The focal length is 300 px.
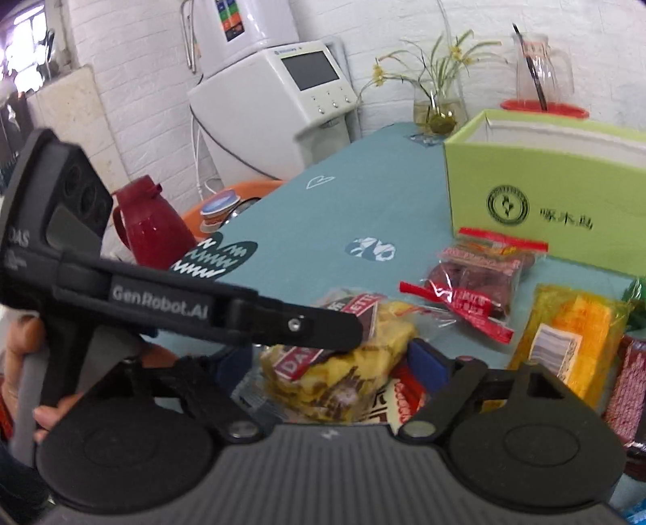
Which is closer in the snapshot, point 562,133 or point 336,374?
point 336,374

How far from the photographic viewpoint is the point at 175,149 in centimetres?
86.6

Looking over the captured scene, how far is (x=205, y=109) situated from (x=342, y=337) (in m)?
0.895

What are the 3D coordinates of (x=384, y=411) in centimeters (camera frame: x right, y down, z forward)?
(2.4, 6.8, 13.1)

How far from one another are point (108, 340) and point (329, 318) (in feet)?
0.355

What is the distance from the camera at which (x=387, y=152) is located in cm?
51.5

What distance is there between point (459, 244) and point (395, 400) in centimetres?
12.7

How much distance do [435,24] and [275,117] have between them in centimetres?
44.6

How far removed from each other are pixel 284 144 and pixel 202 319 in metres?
0.684

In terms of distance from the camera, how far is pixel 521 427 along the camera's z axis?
0.050 meters

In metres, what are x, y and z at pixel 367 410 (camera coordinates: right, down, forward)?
(0.016, 0.068, 0.133)

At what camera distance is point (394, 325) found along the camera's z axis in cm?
14.8

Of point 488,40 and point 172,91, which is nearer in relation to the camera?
point 488,40

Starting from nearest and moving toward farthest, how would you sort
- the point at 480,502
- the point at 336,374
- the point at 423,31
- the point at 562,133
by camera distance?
the point at 480,502
the point at 336,374
the point at 562,133
the point at 423,31

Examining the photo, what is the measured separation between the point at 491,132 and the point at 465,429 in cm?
36.0

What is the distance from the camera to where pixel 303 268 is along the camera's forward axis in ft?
0.935

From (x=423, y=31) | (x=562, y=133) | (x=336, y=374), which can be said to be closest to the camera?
(x=336, y=374)

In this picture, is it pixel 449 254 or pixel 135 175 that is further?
pixel 135 175

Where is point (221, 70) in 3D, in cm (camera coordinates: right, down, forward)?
(-31.2, -55.4, 65.9)

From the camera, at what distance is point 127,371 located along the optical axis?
0.237ft

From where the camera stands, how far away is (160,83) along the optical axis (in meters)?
0.738

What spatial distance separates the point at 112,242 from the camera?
0.812 meters

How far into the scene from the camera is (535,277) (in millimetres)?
193
